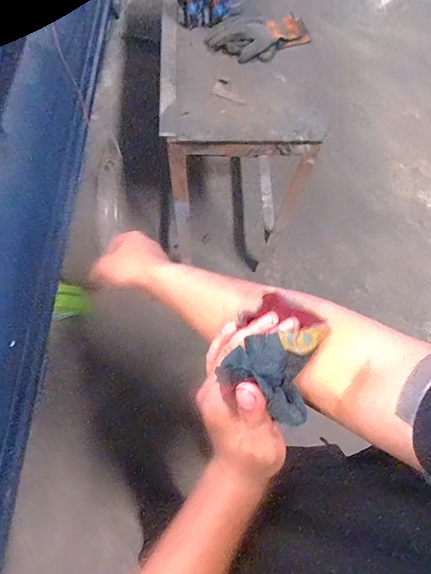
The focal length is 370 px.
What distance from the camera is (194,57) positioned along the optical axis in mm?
885

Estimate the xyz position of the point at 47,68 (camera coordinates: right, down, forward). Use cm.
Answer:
(-30.0, -39.1, 66.3)

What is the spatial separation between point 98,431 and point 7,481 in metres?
0.769

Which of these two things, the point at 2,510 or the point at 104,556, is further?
the point at 104,556

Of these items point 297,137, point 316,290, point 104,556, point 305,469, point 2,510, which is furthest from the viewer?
point 316,290

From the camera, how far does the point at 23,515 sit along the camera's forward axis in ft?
3.902

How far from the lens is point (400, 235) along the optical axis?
1.644 meters

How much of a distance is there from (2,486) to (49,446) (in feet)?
2.525

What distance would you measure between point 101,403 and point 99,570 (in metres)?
0.515

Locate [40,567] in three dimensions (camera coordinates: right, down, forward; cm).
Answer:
(-54.6, 87.5, 115.6)

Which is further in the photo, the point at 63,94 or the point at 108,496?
the point at 108,496

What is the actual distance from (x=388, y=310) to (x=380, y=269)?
0.190 meters

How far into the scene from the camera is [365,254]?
1672mm

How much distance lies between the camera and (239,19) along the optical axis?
0.926 m

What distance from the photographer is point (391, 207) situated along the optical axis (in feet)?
5.377

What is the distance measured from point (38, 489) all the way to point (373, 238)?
1.621m

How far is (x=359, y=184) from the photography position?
162.1 cm

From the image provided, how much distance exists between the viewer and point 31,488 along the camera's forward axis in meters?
1.214

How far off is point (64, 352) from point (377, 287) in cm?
132.1

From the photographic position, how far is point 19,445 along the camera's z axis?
0.600 m

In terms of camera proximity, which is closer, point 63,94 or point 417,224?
point 63,94

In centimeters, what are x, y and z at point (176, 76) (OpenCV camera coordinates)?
(-9.0, -49.2, 86.6)

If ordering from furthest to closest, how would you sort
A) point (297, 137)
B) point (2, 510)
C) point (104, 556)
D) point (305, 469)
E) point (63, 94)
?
point (104, 556) > point (297, 137) > point (63, 94) > point (2, 510) > point (305, 469)
